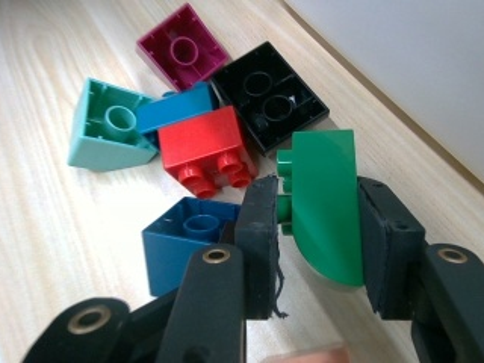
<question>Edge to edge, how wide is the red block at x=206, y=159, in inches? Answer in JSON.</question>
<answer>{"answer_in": 1.2}</answer>
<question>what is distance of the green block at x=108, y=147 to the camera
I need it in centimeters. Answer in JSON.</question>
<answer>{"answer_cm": 14.4}</answer>
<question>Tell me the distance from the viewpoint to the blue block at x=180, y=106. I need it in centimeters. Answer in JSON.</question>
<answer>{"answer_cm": 13.3}</answer>
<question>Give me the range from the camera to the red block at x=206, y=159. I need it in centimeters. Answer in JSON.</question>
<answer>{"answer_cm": 12.5}</answer>
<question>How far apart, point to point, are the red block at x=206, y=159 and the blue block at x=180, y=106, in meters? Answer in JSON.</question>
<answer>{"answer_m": 0.026}</answer>
